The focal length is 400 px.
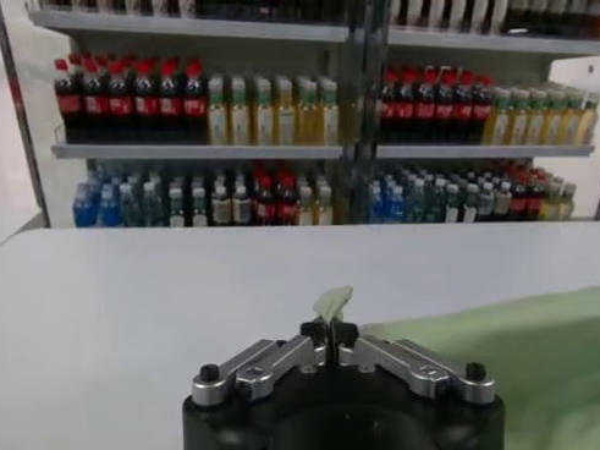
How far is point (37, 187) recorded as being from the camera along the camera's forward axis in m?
1.18

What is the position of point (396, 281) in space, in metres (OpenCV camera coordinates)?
(0.105, 0.062, 0.434)

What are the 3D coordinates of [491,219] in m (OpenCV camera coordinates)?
(0.752, -0.021, 1.566)

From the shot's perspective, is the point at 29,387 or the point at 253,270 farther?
the point at 253,270

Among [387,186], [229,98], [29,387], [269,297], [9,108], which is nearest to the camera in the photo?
[29,387]

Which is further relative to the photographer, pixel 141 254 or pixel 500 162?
pixel 500 162

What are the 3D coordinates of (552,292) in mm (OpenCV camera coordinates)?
(271, 72, 423)

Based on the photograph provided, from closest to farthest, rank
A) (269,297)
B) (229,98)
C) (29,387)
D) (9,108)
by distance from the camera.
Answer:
(29,387), (269,297), (229,98), (9,108)

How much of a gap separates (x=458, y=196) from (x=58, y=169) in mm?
1508

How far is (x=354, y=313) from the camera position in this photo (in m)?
0.38

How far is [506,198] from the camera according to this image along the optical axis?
151.9cm

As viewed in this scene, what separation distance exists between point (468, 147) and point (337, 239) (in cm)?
108.8

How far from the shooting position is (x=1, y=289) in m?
0.39

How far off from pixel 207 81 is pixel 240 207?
41.4 cm

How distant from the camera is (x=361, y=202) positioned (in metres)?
1.35

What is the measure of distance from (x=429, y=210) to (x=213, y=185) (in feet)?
2.63

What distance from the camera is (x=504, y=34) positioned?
53.30 inches

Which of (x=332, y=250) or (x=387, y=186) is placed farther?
(x=387, y=186)

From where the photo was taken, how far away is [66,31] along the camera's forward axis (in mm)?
1383

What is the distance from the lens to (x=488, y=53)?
64.91 inches

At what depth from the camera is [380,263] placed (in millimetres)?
469

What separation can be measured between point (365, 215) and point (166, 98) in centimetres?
73.8

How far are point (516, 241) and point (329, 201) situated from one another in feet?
3.01
